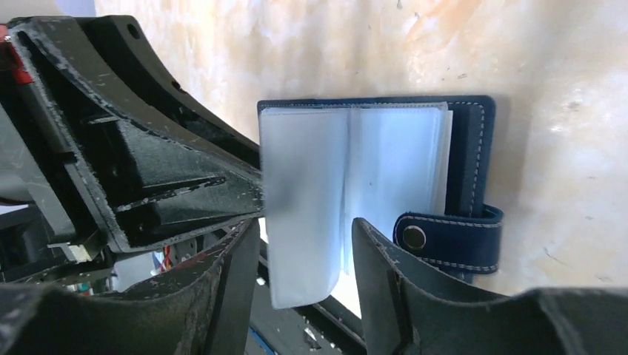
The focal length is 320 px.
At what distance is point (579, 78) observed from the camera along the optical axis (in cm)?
10.9

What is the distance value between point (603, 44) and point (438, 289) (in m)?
0.101

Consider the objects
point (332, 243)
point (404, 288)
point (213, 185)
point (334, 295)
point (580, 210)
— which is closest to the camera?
point (404, 288)

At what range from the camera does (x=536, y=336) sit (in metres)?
0.033

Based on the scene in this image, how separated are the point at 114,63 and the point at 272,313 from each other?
216 mm

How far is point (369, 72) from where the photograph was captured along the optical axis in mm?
167

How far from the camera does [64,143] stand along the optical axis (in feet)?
0.418

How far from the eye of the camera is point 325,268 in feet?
0.562

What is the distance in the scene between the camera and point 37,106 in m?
0.121

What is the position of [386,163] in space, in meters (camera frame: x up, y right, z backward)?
(0.007, 0.034, -0.150)

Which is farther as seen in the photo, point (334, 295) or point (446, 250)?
point (334, 295)

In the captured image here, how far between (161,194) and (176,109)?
0.149ft

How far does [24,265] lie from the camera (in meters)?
0.283

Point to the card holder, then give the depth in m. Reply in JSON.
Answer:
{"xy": [466, 155], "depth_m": 0.122}

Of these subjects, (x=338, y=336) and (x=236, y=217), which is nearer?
(x=236, y=217)

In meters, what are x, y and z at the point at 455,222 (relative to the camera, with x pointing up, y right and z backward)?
(-0.016, 0.053, -0.119)

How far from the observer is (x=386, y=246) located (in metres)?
0.105

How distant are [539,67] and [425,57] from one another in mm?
45
